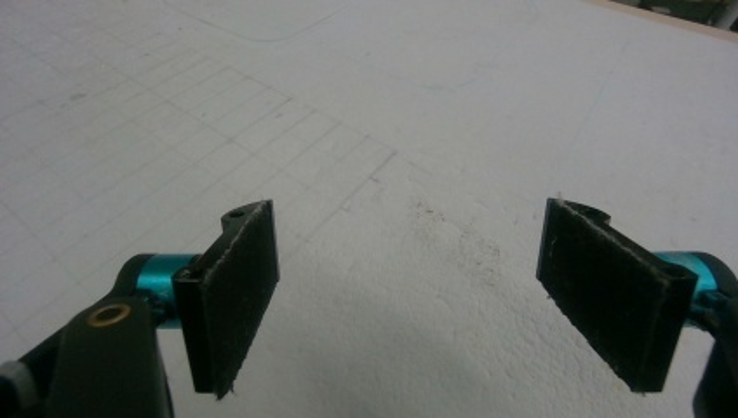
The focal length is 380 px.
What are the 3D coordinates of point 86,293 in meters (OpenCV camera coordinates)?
(-0.112, 0.034, 0.149)

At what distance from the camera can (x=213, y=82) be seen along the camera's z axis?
9.49 inches

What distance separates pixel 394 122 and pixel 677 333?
173 mm

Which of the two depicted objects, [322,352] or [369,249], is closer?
[322,352]

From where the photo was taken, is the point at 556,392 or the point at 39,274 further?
the point at 39,274

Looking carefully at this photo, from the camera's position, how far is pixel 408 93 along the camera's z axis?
0.778ft

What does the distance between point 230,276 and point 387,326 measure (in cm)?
8.2

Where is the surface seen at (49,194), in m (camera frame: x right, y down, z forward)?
(-0.154, -0.007, 0.181)

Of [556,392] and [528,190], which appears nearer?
[556,392]

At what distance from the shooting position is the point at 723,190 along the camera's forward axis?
0.190 m

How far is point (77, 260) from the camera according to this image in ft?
0.520

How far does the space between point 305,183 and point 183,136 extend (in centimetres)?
7.9

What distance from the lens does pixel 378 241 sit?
167 mm

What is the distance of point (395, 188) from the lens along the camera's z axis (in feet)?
0.612

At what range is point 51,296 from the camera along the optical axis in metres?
0.148

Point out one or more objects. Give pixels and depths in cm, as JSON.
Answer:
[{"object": "gridded white sheet", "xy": [418, 148], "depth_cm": 20.5}]

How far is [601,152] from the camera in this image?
206mm

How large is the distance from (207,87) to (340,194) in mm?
124
